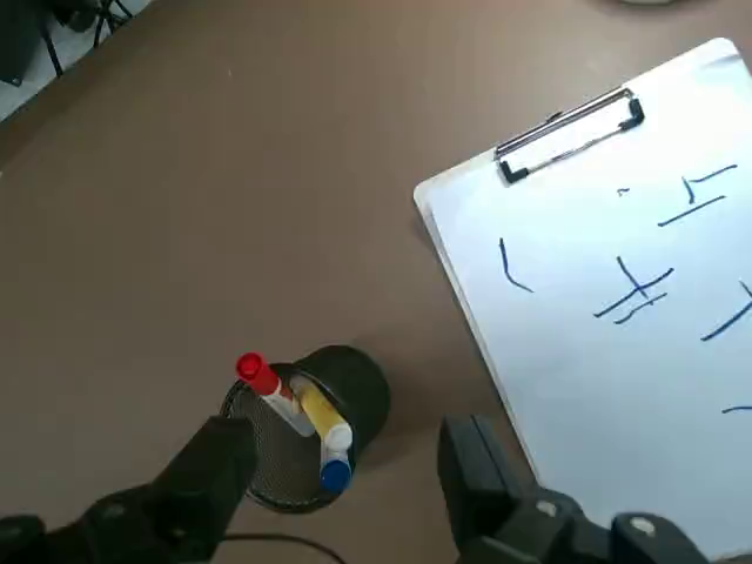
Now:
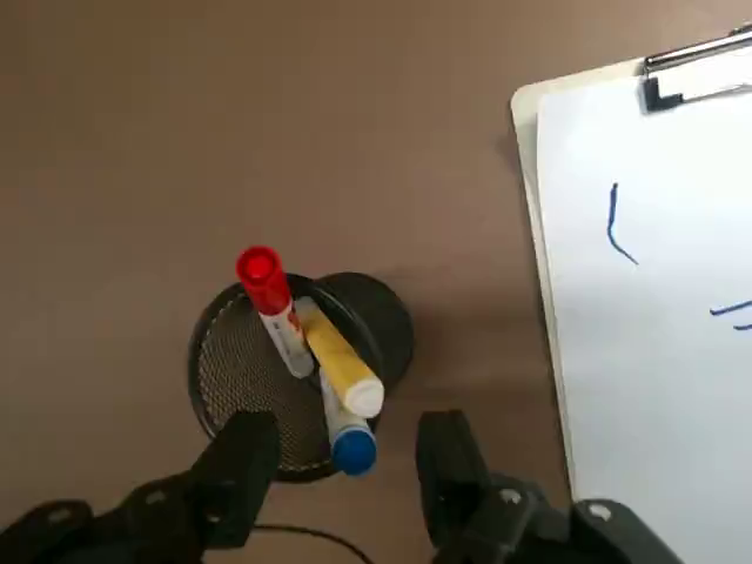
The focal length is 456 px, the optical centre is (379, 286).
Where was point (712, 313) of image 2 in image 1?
[595, 315]
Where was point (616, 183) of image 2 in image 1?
[502, 238]
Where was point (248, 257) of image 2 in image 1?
[241, 362]
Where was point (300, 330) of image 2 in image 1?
[294, 400]
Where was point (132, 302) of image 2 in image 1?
[168, 408]
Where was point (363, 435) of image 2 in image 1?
[338, 462]
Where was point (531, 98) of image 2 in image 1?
[426, 191]
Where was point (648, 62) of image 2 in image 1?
[498, 151]
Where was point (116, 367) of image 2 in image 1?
[165, 463]
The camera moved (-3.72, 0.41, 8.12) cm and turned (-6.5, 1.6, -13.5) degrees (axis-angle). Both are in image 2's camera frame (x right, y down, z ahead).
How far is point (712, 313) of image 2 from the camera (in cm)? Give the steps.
Same point in image 1: (595, 315)
Lens distortion: small
Without the rotation = (595, 315) rotated by (6.5, -1.6, 13.5) degrees = (572, 311)
Shift in x = 572 − 712 = -140 px
Pixels from centre = 572 − 379 = 193 px
Depth = (focal length × move right − pixels from centre × move ahead) / shift = (456 × (-3.72) − 193 × 8.12) / (-140) = (-1696.32 − 1567.16) / (-140) = -3263.48 / (-140) = 23.3 cm
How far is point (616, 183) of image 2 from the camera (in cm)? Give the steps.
Same point in image 1: (502, 238)
Lens distortion: small
Without the rotation = (502, 238) rotated by (6.5, -1.6, 13.5) degrees = (504, 215)
Shift in x = 504 − 616 = -112 px
Pixels from centre = 504 − 379 = 125 px
Depth = (focal length × move right − pixels from centre × move ahead) / shift = (456 × (-3.72) − 125 × 8.12) / (-112) = (-1696.32 − 1015) / (-112) = -2711.32 / (-112) = 24.2 cm
